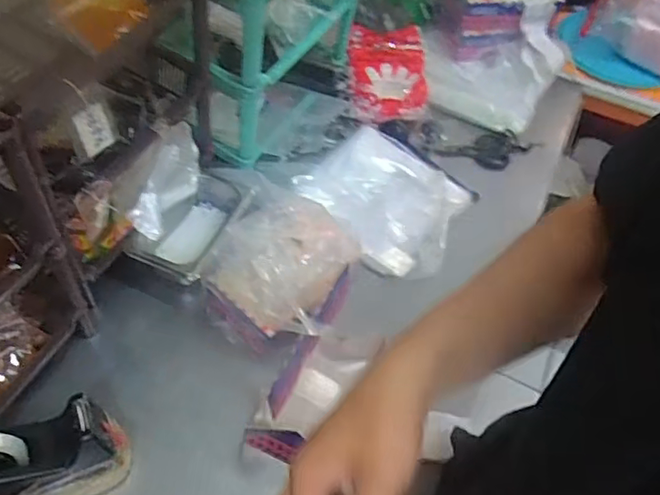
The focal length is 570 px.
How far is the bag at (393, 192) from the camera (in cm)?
83.2
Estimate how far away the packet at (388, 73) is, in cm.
98.0
